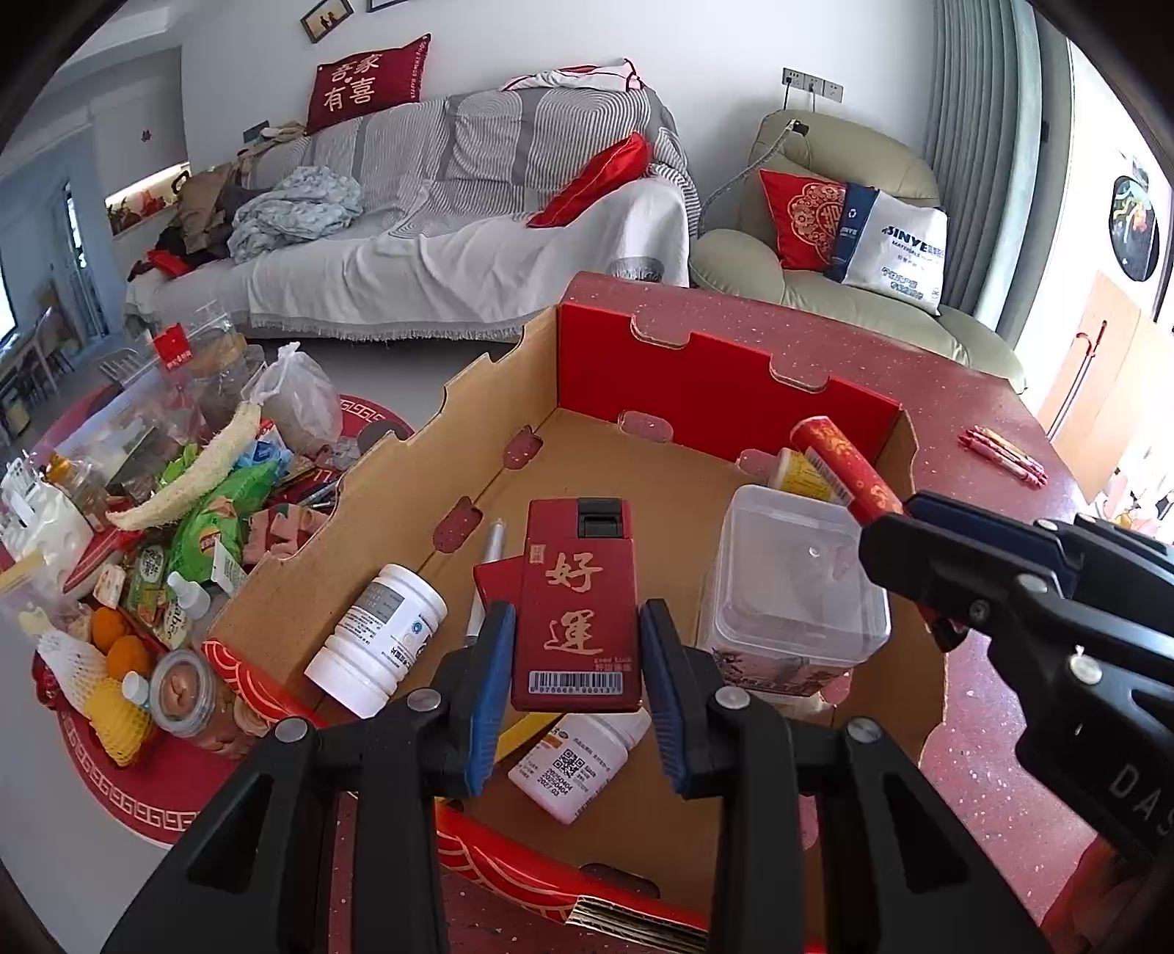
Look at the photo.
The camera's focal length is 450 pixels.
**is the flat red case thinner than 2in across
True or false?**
true

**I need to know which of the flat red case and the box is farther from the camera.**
Looks like the box.

